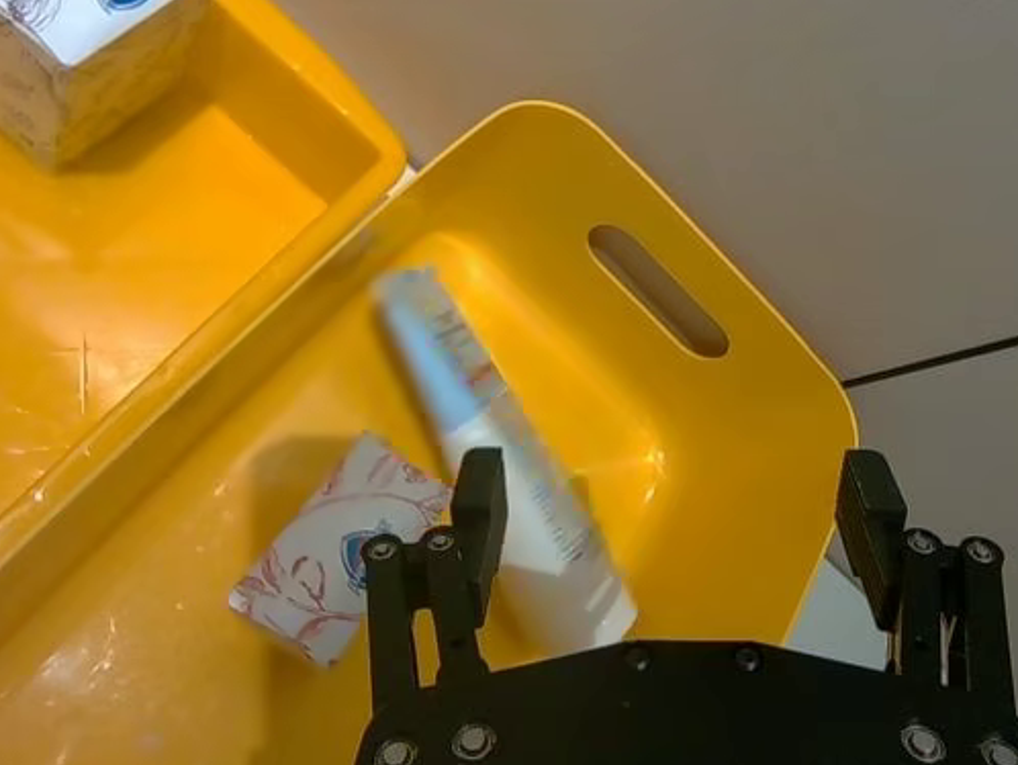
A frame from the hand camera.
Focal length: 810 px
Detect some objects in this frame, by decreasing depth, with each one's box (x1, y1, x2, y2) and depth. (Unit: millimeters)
white tube: [378, 270, 638, 655], 317 mm
white soap box: [229, 434, 450, 665], 225 mm

